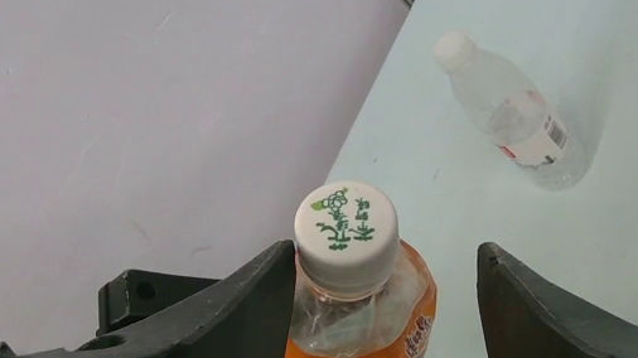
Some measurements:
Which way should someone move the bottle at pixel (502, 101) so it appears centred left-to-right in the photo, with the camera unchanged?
Left

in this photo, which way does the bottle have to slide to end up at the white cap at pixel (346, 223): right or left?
Left

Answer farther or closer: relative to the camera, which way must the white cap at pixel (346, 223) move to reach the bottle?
Farther

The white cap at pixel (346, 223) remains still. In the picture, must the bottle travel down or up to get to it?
Down

